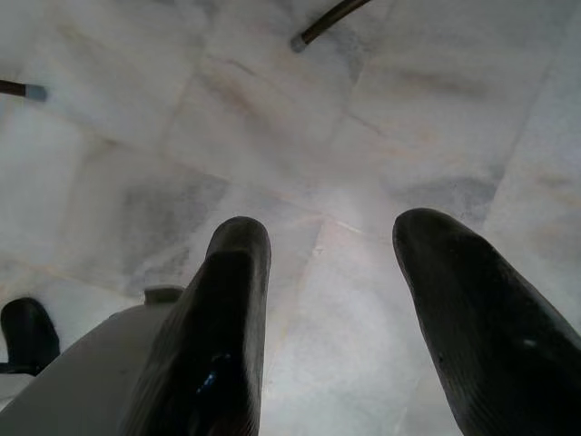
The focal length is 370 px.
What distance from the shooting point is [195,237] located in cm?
63.7

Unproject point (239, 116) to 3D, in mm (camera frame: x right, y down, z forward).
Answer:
(-91, -173, 647)

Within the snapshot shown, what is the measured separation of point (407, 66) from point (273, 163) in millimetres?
307

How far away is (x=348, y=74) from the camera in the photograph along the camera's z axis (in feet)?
2.166

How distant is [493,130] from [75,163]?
762mm

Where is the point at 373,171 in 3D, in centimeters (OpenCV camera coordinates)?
(15.1, -7.7, 66.1)

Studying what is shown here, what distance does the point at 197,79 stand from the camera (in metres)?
0.644

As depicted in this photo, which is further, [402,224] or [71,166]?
[71,166]

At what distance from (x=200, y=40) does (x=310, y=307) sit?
51.4cm

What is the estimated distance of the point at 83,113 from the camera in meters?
0.631

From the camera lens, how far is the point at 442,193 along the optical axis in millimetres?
671

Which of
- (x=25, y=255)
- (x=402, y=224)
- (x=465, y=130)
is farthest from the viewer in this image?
(x=465, y=130)

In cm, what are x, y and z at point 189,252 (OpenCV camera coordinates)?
(-17.6, 6.8, 63.5)

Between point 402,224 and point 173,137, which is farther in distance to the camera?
point 173,137

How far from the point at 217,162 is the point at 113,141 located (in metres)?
0.185

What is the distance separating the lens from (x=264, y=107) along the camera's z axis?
0.650 meters

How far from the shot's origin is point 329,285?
650 mm

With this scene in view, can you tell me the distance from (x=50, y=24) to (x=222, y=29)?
0.298 metres

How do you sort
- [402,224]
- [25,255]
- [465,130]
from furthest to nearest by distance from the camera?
[465,130] > [25,255] > [402,224]

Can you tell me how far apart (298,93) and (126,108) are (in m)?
0.304

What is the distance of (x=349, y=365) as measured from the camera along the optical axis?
64.6 cm

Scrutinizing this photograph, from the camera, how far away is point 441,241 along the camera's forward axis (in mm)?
80

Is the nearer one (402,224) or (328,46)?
(402,224)
